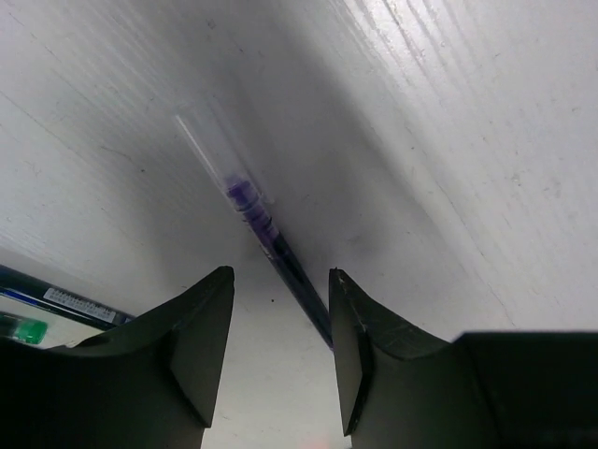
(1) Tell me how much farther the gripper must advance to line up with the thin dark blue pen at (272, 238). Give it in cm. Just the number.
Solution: 0.7
